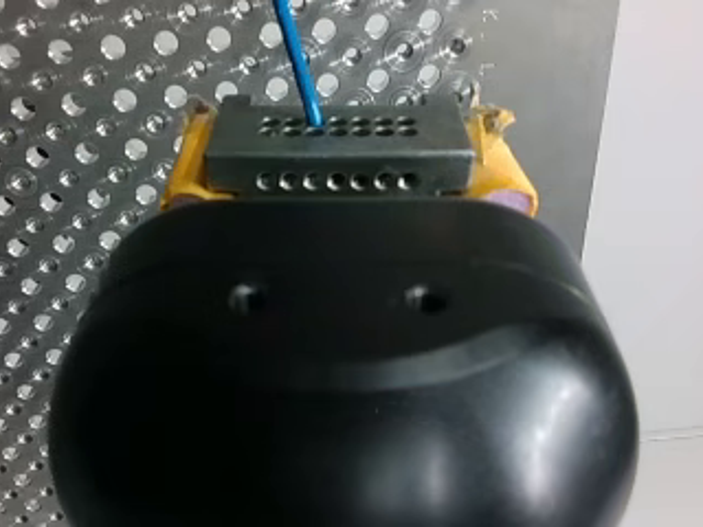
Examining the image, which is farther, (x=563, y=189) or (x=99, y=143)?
(x=563, y=189)

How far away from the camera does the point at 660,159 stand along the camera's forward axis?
523 mm

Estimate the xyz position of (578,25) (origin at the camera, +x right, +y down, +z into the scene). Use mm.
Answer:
(86, -91, 259)

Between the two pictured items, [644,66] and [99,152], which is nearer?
[99,152]

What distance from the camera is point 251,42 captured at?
248 mm

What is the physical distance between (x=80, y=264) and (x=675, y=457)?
536 mm

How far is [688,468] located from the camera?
23.02 inches

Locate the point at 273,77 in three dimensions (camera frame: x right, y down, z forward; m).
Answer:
(-0.030, -0.072, 0.253)

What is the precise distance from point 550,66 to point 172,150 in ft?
0.499

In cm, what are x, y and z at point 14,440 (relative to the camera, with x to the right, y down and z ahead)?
(-15.9, 8.4, 30.3)

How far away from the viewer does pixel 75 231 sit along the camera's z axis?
268mm

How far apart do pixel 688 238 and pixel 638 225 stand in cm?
4.6

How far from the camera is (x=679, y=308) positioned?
1.881 ft

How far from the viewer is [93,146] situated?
258 mm

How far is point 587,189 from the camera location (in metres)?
0.286

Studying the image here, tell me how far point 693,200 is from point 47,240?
48.0 centimetres

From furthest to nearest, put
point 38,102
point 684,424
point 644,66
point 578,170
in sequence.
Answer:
1. point 684,424
2. point 644,66
3. point 578,170
4. point 38,102

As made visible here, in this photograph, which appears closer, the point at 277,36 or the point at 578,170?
the point at 277,36

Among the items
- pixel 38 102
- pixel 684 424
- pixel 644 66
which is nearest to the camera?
pixel 38 102

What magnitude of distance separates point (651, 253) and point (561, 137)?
32.1 centimetres

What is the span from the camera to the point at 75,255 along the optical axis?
0.892 ft

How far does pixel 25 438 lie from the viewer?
0.305m
